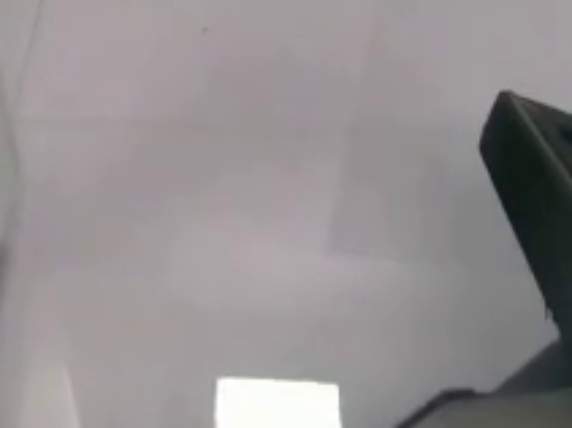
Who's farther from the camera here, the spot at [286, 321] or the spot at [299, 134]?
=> The spot at [299, 134].
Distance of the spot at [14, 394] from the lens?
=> 32.6 in.
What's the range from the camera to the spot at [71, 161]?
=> 39.2 in.
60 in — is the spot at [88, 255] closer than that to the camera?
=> Yes.
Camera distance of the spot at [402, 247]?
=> 38.4 in.
